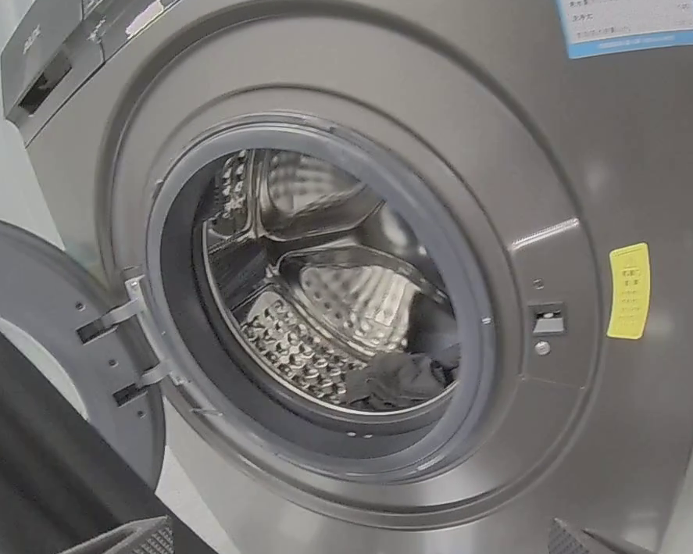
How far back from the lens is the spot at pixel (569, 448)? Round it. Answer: Close to 9 in.
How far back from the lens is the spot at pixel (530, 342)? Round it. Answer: Close to 9 in.
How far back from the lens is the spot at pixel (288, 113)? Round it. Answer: Close to 10 in.
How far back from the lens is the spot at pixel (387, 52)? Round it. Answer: Close to 8 in.
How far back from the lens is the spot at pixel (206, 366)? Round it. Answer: Close to 16 in.
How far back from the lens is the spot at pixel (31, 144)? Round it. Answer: Close to 15 in.
